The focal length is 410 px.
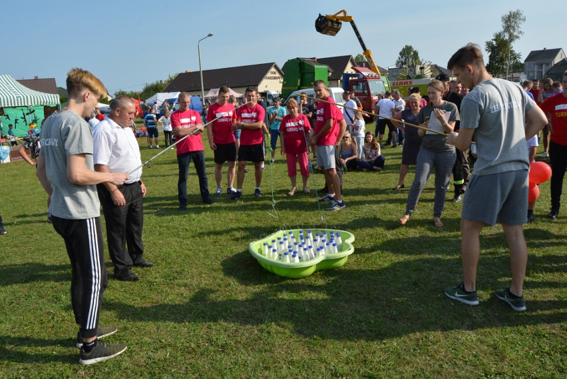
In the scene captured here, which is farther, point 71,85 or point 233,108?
point 233,108

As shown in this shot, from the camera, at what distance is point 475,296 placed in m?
3.58

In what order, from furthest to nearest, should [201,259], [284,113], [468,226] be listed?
1. [284,113]
2. [201,259]
3. [468,226]

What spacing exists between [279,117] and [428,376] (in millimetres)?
11775

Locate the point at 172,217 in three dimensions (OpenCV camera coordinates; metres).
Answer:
(-1.89, 0.47, 6.98)

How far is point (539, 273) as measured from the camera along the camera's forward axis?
4.11 m

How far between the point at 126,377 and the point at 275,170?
8485mm

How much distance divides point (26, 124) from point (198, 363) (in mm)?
24091

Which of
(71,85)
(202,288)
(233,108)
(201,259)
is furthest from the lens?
(233,108)

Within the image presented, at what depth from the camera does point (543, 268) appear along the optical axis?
4.22m

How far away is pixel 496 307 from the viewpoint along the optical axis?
3525mm

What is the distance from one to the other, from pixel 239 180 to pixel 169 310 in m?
4.45

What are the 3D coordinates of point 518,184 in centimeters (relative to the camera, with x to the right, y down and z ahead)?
(188, -4, 328)

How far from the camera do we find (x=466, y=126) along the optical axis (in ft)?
10.6

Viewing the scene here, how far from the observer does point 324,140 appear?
6.68 meters

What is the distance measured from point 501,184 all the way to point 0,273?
544 cm

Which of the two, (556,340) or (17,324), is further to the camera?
(17,324)

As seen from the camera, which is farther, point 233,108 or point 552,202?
point 233,108

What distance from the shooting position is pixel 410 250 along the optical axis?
4.90 metres

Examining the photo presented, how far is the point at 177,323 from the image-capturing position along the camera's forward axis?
140 inches

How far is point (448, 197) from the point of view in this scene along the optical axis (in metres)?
7.32

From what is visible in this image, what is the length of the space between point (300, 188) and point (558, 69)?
7768 centimetres

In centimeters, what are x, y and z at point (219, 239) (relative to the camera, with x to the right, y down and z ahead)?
(-89, 69, 566)
